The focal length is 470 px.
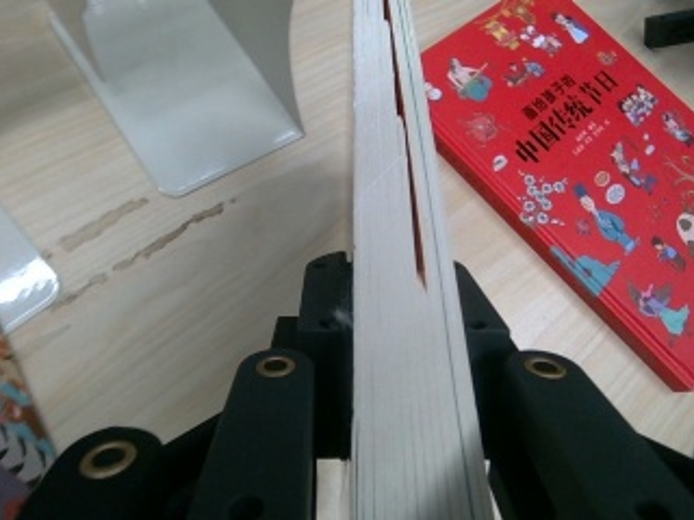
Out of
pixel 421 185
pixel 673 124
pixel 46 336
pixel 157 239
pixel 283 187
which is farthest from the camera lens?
pixel 673 124

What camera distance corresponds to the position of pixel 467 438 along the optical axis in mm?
65

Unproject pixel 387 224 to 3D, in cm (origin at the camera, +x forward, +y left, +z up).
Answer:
(8.8, -0.7, 0.7)

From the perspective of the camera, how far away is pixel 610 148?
11.87 inches

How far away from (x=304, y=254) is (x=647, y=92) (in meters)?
0.27

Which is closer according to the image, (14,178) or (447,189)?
(14,178)

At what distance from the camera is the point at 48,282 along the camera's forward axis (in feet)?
0.69

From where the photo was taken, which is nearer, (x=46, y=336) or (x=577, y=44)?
(x=46, y=336)

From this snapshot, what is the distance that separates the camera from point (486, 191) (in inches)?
10.82

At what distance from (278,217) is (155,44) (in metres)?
0.13

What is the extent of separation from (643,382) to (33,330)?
1.013 ft

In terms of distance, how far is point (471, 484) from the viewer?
2.41 inches

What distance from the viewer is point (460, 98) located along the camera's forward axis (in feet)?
0.95

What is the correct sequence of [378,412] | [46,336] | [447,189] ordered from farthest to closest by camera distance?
[447,189]
[46,336]
[378,412]

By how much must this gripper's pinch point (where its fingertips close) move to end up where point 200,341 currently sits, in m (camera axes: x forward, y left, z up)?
(0.104, 0.076, -0.030)

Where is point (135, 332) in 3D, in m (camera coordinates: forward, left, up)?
(0.213, 0.097, -0.033)

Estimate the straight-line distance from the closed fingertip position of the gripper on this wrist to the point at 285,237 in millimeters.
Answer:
138

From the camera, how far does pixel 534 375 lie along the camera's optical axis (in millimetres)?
71

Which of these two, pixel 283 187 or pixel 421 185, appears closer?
pixel 421 185

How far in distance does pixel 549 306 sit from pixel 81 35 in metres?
0.30

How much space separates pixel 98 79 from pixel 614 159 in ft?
1.02

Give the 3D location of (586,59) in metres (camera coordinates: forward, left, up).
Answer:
(0.325, -0.165, 0.139)

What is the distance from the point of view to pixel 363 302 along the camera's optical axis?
0.258 ft

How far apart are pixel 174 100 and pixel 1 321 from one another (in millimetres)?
139

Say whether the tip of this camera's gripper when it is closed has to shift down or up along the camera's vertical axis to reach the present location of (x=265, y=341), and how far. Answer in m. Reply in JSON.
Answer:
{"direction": "down", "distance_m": 0.031}

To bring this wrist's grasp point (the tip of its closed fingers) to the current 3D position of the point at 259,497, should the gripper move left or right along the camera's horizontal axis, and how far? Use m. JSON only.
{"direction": "left", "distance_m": 0.017}

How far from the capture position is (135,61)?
260 millimetres
